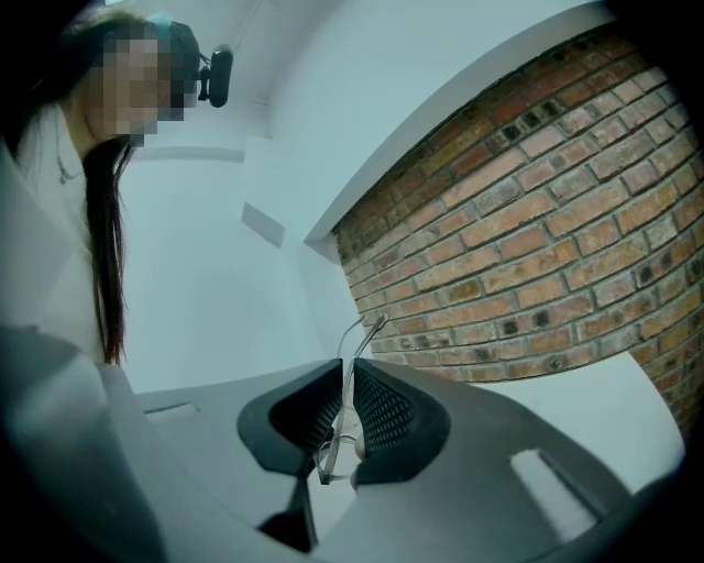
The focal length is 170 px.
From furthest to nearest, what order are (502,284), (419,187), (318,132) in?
(318,132)
(419,187)
(502,284)

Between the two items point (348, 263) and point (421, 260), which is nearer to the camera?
point (421, 260)

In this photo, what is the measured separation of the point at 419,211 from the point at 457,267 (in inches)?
7.78

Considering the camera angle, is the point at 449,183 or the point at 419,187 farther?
the point at 419,187

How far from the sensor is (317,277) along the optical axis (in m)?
0.70

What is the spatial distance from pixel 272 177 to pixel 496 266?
40.02 inches

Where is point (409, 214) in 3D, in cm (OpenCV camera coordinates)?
(18.1, -20.1, 48.2)

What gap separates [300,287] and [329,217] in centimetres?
29.9

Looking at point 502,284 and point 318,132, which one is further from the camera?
point 318,132

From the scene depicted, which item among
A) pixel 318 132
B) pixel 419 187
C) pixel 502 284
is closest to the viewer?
pixel 502 284

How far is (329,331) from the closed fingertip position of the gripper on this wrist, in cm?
56.8

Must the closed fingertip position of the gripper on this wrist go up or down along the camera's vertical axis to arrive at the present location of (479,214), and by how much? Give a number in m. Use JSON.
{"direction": "up", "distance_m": 0.212}

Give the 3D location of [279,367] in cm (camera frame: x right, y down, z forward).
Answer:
(-25.7, 31.7, 52.2)

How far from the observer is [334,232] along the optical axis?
78.1cm

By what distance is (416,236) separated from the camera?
1.555 ft

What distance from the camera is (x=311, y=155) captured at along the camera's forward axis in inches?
21.93

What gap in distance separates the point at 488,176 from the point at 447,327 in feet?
1.36

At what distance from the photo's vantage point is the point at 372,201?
1.914 ft

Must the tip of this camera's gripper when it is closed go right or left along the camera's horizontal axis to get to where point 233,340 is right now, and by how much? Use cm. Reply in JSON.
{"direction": "left", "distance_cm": 40.3}

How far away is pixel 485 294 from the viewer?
0.34 m

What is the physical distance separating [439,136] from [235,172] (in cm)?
92.8

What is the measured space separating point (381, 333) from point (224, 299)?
0.60 metres

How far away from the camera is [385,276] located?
1.901 feet

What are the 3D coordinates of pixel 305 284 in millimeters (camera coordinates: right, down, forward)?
(-192, 21, 665)

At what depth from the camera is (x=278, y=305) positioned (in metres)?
0.59

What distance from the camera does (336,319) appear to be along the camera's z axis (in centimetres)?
67.4

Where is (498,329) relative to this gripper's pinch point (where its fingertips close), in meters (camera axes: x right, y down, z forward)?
(0.368, 0.071, 0.212)
